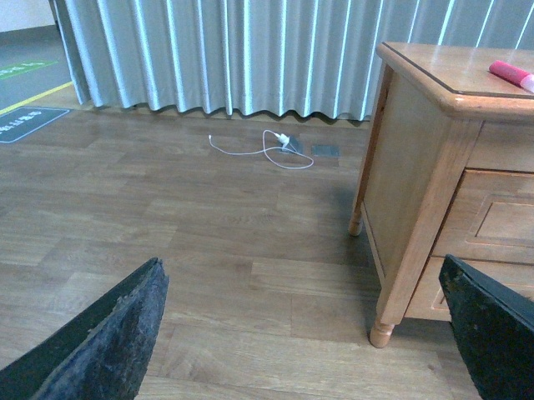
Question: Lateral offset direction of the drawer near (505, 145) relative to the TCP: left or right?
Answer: right

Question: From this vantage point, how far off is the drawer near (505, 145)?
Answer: 40.7 cm

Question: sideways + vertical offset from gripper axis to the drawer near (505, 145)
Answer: 28.6 cm to the right / 7.0 cm down

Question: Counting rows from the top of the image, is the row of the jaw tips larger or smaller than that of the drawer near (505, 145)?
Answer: larger

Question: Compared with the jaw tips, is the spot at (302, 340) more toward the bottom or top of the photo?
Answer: bottom

